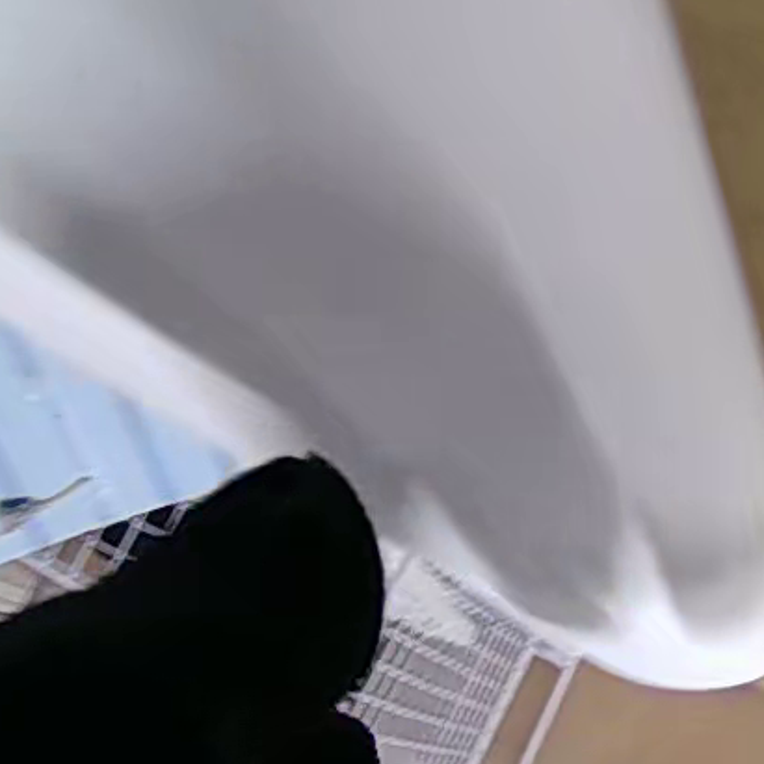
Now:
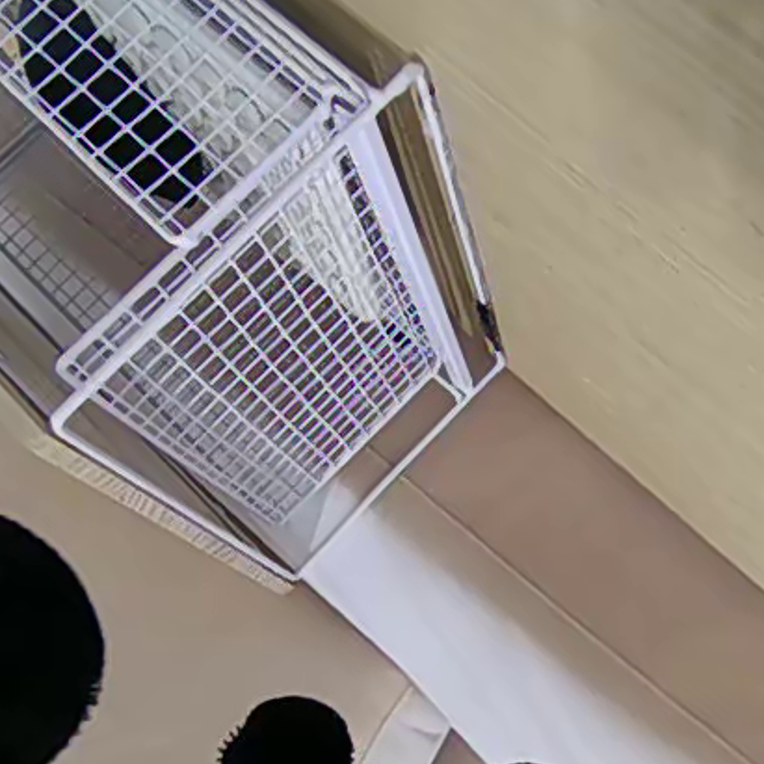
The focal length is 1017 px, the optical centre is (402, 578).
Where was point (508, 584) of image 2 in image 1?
out of view
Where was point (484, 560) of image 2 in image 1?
out of view
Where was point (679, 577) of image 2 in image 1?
out of view
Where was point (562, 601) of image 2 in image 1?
out of view
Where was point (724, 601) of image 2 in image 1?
out of view
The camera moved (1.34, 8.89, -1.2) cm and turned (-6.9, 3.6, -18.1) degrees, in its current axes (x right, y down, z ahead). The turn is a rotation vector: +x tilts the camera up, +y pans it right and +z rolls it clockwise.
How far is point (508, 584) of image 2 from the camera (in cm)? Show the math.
In image 1: out of view, so can't triangulate
Depth by eye ≈ 53.5 cm
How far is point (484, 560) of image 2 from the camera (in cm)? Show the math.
In image 1: out of view, so can't triangulate
Depth by eye ≈ 53.9 cm
